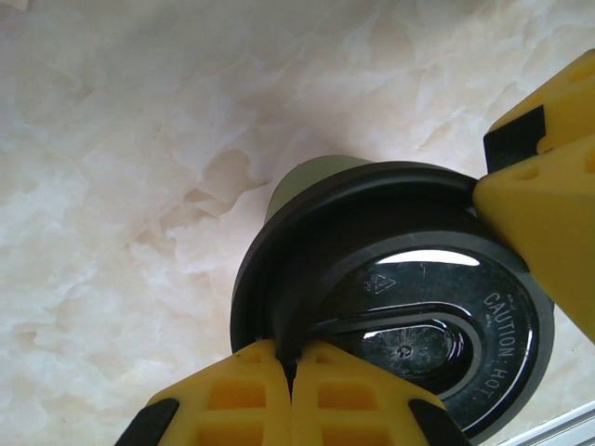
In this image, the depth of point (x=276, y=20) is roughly 167 millimeters.
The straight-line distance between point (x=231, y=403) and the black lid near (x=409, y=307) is 46 millimeters.
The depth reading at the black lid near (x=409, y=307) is 88 millimeters.
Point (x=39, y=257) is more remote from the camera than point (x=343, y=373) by 123 millimeters.
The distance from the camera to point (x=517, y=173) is 76 millimeters.
